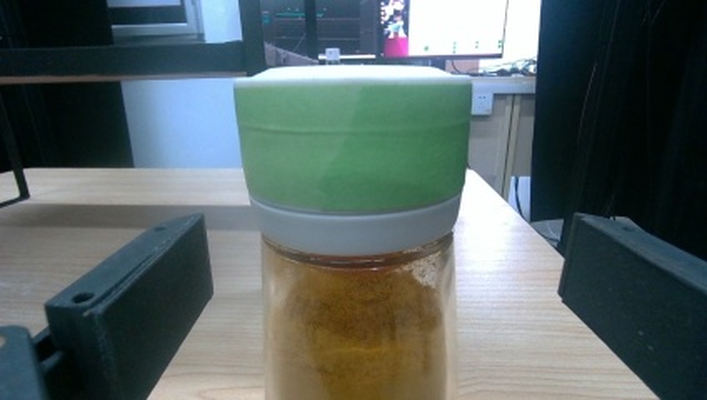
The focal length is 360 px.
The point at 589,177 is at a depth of 1.22m.
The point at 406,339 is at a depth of 0.09m.
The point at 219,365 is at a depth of 0.20m.
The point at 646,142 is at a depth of 1.18m.
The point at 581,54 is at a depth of 1.21m.
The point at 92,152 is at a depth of 1.59m.
